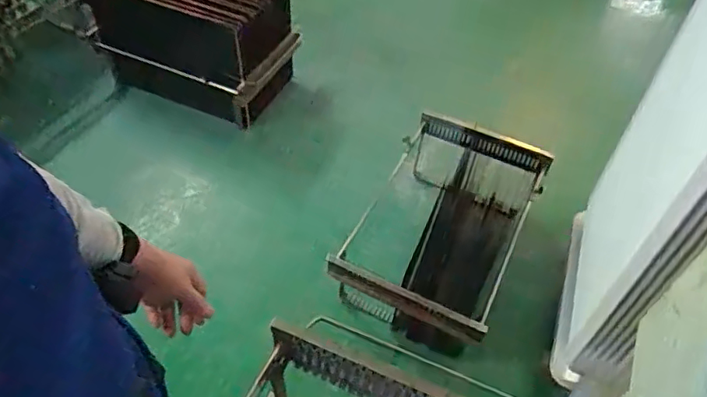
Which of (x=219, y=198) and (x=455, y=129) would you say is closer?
(x=455, y=129)

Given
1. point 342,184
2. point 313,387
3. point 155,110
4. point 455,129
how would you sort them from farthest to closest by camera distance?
point 155,110 > point 342,184 > point 455,129 > point 313,387

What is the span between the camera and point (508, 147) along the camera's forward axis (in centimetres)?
179.7

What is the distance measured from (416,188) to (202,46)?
0.906 m

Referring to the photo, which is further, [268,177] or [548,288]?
[268,177]

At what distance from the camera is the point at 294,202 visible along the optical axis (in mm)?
2000

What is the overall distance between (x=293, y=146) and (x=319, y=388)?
37.53 inches

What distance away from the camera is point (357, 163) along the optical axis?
2.033 m

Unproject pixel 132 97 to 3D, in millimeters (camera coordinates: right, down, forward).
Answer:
(-885, -404, 2270)

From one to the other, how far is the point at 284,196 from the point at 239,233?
20.6cm

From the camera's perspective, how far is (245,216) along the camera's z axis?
199.6cm

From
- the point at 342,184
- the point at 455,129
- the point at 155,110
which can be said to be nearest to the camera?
the point at 455,129

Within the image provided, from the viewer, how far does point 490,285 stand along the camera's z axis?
1803 millimetres

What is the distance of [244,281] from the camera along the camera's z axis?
6.027 feet

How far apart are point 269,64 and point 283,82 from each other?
8.83 inches

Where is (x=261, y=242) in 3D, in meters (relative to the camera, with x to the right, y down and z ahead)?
(-0.315, 0.150, 1.930)

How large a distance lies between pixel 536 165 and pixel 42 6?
2004mm

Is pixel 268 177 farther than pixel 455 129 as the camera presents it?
Yes

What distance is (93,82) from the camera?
2.281 metres

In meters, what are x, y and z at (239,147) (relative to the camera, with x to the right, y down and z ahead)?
(-0.432, -0.193, 2.142)

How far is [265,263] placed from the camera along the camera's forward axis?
6.168 feet

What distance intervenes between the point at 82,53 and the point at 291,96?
0.860 meters

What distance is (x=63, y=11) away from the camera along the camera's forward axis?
7.357 feet
